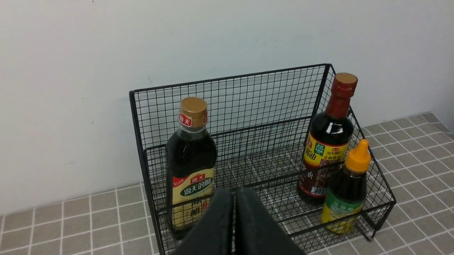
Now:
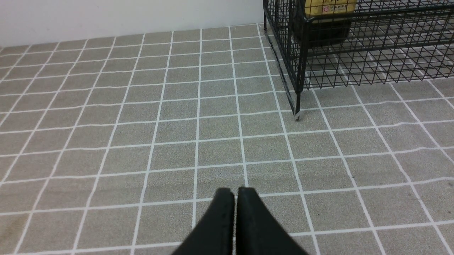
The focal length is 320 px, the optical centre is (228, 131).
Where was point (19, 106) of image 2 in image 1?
out of view
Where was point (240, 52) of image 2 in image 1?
[127, 226]
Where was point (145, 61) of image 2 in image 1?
[37, 250]
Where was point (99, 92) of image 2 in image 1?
out of view
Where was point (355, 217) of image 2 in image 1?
out of view
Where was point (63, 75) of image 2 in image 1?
out of view
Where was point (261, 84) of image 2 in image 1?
out of view
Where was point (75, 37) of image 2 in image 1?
out of view
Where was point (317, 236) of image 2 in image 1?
out of view
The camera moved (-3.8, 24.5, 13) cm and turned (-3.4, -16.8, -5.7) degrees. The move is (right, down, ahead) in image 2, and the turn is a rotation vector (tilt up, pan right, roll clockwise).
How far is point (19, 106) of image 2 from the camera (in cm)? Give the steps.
Same point in image 1: out of view, so can't triangulate
Estimated depth ≈ 40.7 cm
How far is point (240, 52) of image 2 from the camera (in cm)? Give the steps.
Same point in image 1: (127, 226)
Lens distortion: small
Corrected for the turn = (127, 226) rotated by (3.4, 16.8, 5.7) degrees = (217, 196)
Disparity in y = 196 − 52 = 144 px
Pixels from centre = 196 − 131 = 65 px
Depth = (focal length × move down − pixels from centre × move ahead) ÷ disparity = (320 × 24.5 − 65 × 13) ÷ 144 = (7840 − 845) ÷ 144 = 6995 ÷ 144 = 48.6 cm
